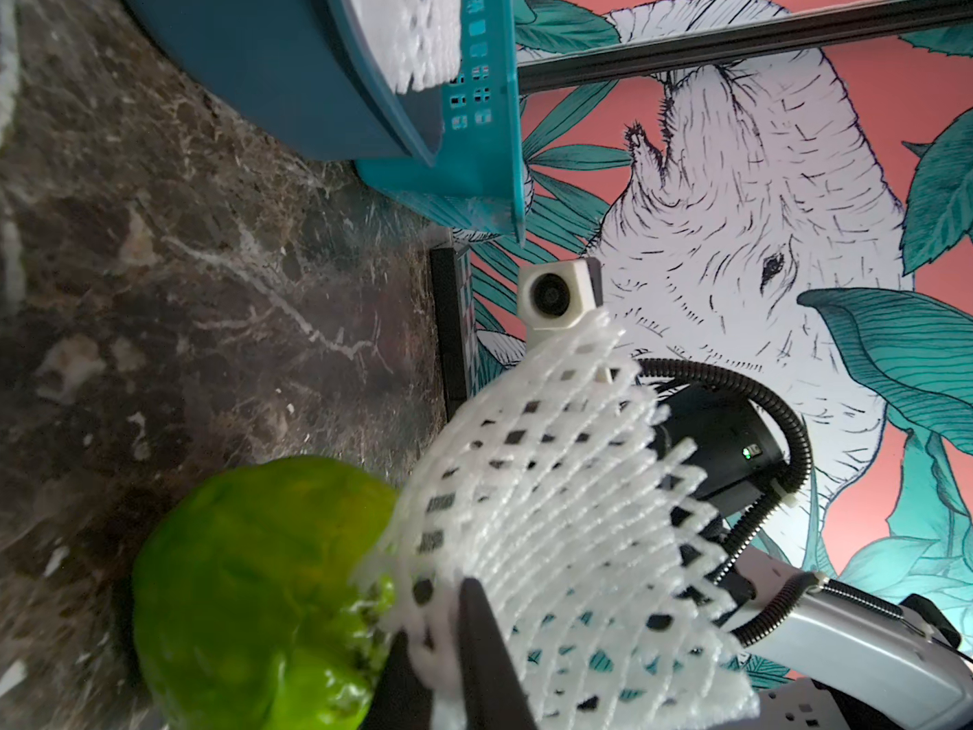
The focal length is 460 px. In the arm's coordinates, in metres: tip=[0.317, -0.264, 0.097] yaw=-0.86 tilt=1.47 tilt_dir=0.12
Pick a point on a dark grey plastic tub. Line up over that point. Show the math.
Dark grey plastic tub: pixel (256, 24)
Where the gripper would land: (249, 603)
Error right in the image: about -0.050 m
Error up in the image: about 0.122 m
Image right, in the arm's axes = (cos(yaw), sin(yaw)) = (cos(-0.86), sin(-0.86)) = (0.652, -0.758)
Image up, in the arm's axes = (-sin(yaw), cos(yaw)) = (0.758, 0.652)
Move = error right * image right + error up * image up = -0.050 * (0.652, -0.758) + 0.122 * (0.758, 0.652) = (0.060, 0.117) m
Target = tip + move = (0.317, -0.264) + (0.060, 0.117) = (0.377, -0.147) m
Length of the move = sqrt(0.060^2 + 0.117^2) = 0.131 m
Lined up before the move (within 0.02 m)? 0.131 >= 0.02, so no
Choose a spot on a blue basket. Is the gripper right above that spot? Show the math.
Blue basket: pixel (466, 193)
Where the gripper would land: (249, 603)
Error right in the image: about 0.095 m
Error up in the image: about 0.204 m
Image right, in the arm's axes = (cos(yaw), sin(yaw)) = (cos(-0.86), sin(-0.86)) = (0.652, -0.758)
Image up, in the arm's axes = (-sin(yaw), cos(yaw)) = (0.758, 0.652)
Move = error right * image right + error up * image up = 0.095 * (0.652, -0.758) + 0.204 * (0.758, 0.652) = (0.217, 0.061) m
Target = tip + move = (0.317, -0.264) + (0.217, 0.061) = (0.534, -0.203) m
Length of the move = sqrt(0.217^2 + 0.061^2) = 0.225 m
Lined up (within 0.02 m)? 0.225 >= 0.02, so no
